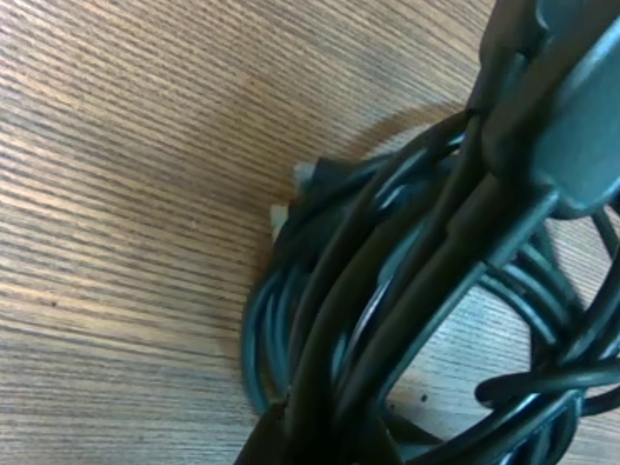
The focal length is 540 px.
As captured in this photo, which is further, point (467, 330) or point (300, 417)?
point (467, 330)

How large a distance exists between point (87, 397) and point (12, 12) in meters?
0.098

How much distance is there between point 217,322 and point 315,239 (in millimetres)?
39

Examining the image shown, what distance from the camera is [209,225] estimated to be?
0.507 feet

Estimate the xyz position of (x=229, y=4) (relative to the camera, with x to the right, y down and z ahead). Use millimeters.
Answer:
(-21, -59, 142)

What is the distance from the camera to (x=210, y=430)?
0.565 feet

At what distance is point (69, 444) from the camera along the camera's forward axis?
150 millimetres

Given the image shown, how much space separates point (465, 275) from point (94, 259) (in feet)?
0.334

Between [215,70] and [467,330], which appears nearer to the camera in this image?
[215,70]

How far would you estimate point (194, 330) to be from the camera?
161mm

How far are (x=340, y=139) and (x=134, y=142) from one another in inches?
2.46

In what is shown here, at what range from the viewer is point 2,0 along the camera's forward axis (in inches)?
4.65

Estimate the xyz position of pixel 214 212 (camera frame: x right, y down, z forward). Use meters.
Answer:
(-0.027, -0.006, 0.154)

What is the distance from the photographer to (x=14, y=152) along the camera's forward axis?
4.96 inches

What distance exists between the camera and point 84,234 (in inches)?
5.44

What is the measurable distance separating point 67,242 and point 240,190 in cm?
4.8

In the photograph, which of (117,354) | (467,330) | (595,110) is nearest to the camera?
(595,110)

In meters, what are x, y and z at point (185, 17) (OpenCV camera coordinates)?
(-0.031, -0.054, 0.137)

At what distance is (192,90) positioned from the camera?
0.143 meters

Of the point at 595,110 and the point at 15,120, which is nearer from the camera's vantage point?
the point at 595,110

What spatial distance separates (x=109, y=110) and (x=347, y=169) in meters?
0.070

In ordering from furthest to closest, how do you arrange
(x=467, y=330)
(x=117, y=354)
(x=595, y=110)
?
(x=467, y=330) > (x=117, y=354) > (x=595, y=110)

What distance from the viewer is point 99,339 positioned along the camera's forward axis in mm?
147
